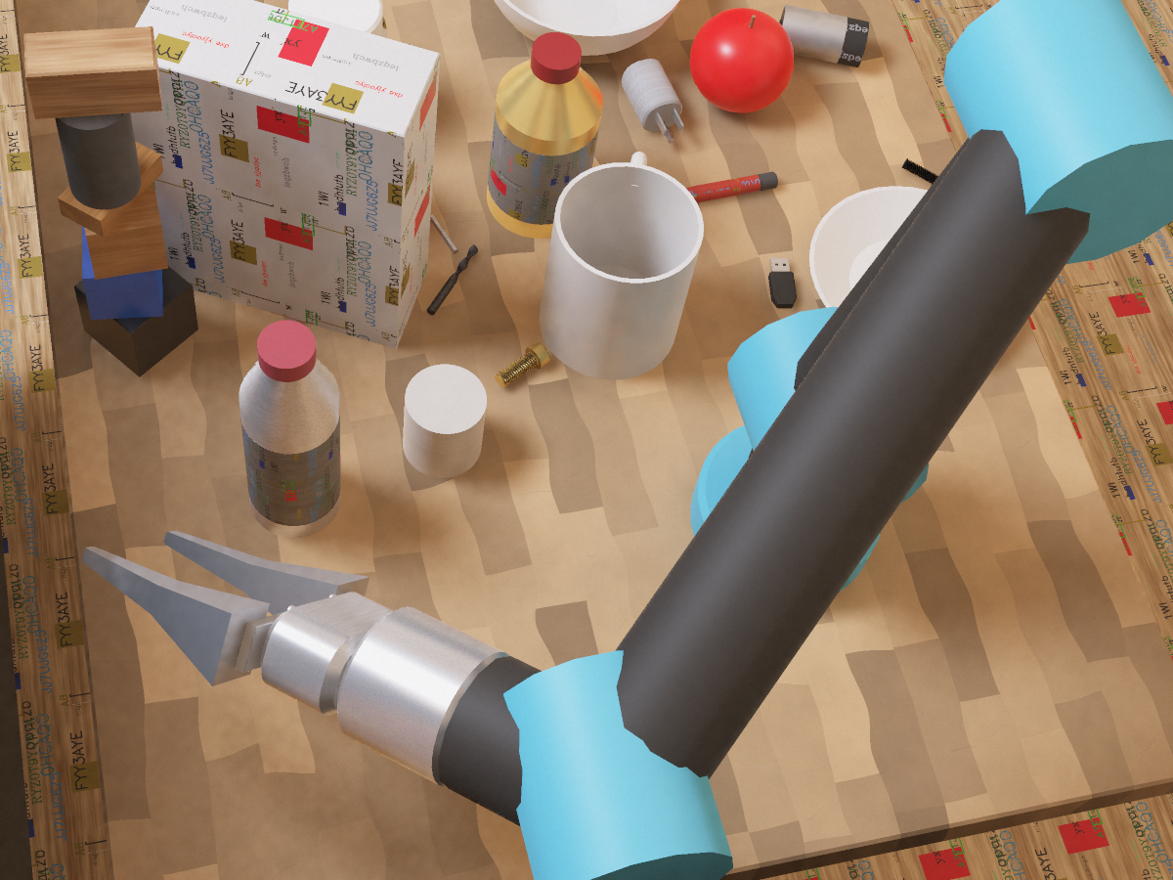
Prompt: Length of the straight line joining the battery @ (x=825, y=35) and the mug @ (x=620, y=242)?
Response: about 0.244 m

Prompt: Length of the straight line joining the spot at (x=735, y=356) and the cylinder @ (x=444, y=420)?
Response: about 0.176 m

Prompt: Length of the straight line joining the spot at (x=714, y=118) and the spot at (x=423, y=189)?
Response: about 0.281 m

